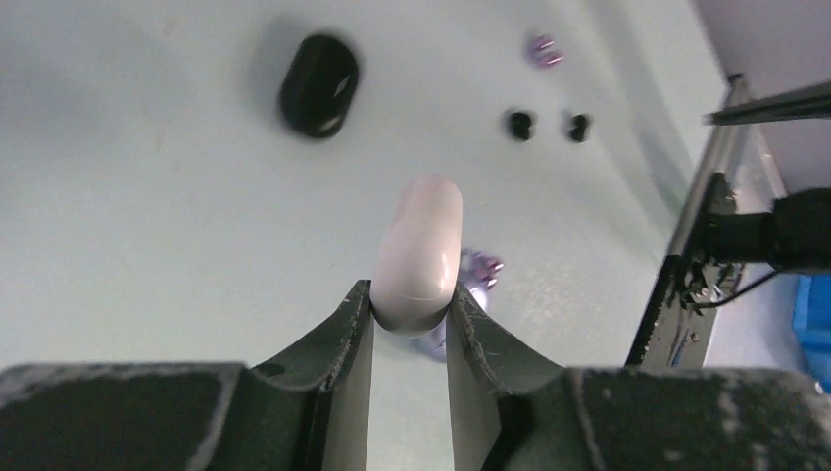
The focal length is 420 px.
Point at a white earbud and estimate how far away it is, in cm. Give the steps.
Pixel: (416, 269)
Edges: (381, 244), (458, 265)
Apparent span = sqrt((458 - 381)^2 + (265 - 244)^2) = 80 px
True span: about 2.3 cm
Depth = focal length * true span / apparent span = 420 * 2.3 / 80 = 12.1 cm
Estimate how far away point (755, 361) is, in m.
0.620
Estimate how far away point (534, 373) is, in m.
0.074
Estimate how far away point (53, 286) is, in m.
0.180
